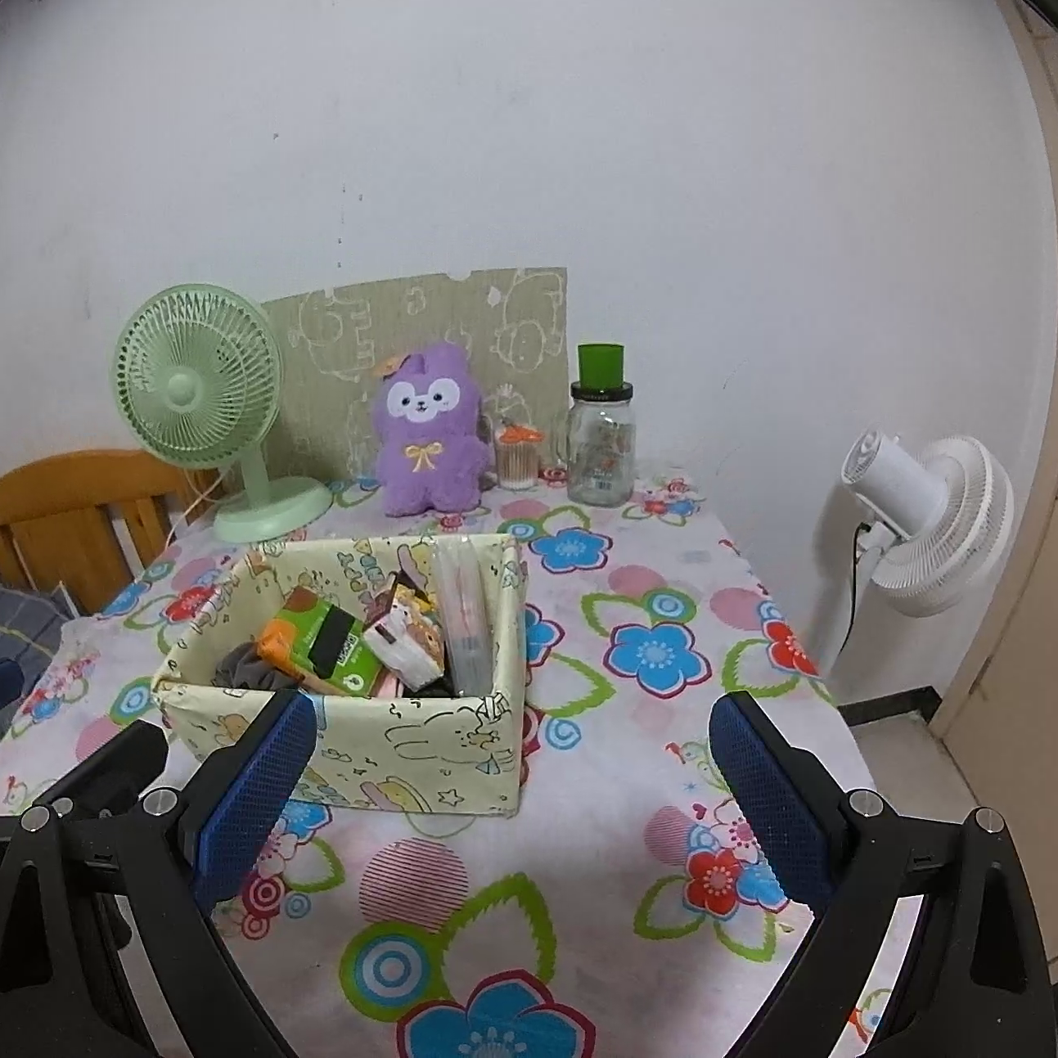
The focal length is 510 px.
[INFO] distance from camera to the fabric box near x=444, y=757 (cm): 22.2
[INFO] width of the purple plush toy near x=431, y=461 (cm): 12.4
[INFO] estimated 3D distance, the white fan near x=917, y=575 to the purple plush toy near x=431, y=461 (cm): 66.1
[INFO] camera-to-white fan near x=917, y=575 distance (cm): 52.3
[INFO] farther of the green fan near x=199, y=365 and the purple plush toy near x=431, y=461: purple plush toy
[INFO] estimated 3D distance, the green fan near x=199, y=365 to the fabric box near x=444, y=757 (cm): 45.5
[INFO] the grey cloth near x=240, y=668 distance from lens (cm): 26.4
